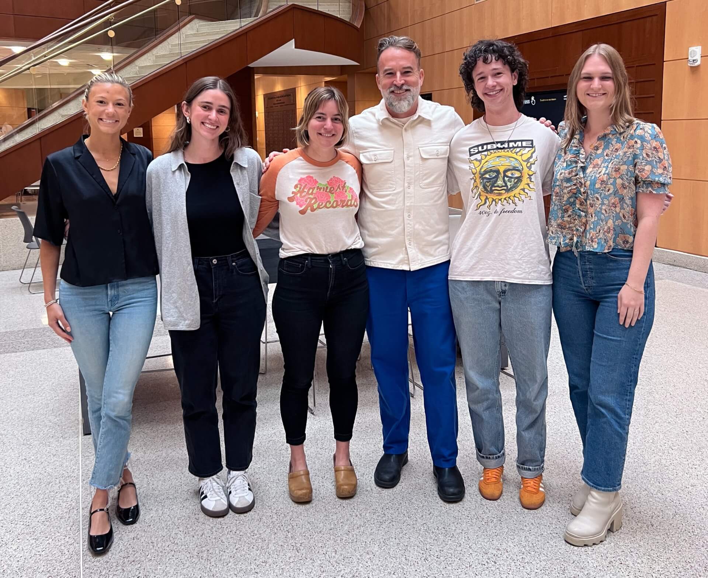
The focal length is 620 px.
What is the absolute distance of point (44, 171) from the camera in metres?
2.23

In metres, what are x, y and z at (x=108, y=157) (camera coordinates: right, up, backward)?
(-0.90, 0.49, -2.30)

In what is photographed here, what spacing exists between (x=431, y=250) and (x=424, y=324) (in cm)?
30

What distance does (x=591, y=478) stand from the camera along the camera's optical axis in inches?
89.3

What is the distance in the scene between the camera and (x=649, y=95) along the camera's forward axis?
7.26 meters

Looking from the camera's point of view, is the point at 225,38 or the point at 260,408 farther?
the point at 225,38

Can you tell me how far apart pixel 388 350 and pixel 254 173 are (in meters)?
0.91

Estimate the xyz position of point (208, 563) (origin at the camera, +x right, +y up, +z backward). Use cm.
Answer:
(-51, -96, -219)

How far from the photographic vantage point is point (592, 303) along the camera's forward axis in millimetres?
2238

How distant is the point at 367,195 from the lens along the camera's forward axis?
2.56 meters

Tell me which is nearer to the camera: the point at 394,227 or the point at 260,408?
the point at 394,227

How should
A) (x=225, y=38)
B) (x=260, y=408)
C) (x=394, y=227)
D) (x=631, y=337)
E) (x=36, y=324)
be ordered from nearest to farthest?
(x=631, y=337), (x=394, y=227), (x=260, y=408), (x=36, y=324), (x=225, y=38)

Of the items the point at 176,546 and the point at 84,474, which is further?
the point at 84,474

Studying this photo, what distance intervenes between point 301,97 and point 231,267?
1349 cm

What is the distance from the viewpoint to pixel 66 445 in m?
3.15

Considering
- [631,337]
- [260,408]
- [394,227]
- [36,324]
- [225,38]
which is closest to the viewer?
[631,337]

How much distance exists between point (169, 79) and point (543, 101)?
17.8ft

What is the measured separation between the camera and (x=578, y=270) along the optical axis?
7.25 ft

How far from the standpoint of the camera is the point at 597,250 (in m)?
2.14

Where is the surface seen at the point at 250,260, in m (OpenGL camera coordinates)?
(-0.40, 0.11, -2.42)

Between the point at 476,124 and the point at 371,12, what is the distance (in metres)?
11.5

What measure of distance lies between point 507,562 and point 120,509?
1499mm

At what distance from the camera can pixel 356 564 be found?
7.06 ft
